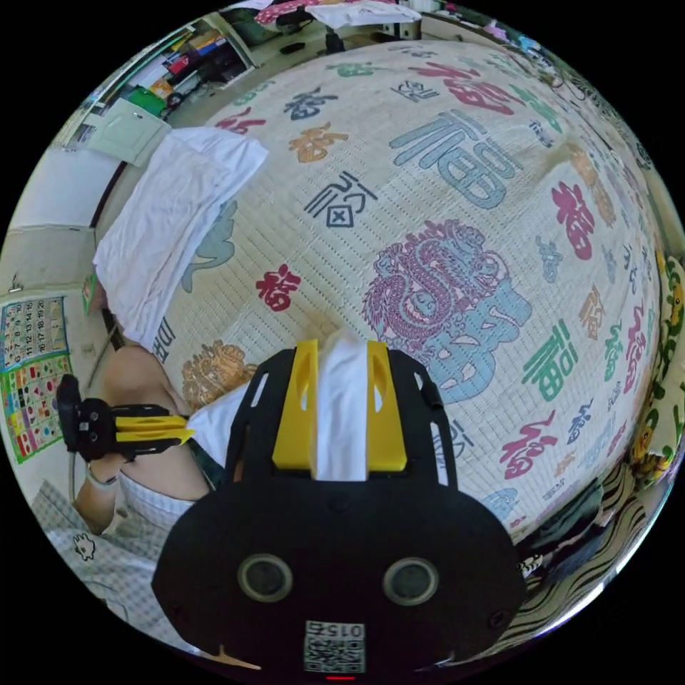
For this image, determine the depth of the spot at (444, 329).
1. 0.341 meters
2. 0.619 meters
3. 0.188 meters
3.
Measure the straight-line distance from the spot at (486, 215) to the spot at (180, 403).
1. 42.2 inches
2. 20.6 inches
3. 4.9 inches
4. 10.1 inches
2.
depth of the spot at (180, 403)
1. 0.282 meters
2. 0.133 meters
1.
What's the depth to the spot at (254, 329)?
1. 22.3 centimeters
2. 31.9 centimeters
1.
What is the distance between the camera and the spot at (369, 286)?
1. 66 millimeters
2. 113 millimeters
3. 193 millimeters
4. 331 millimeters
3.
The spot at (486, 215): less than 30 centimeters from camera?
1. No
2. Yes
2.
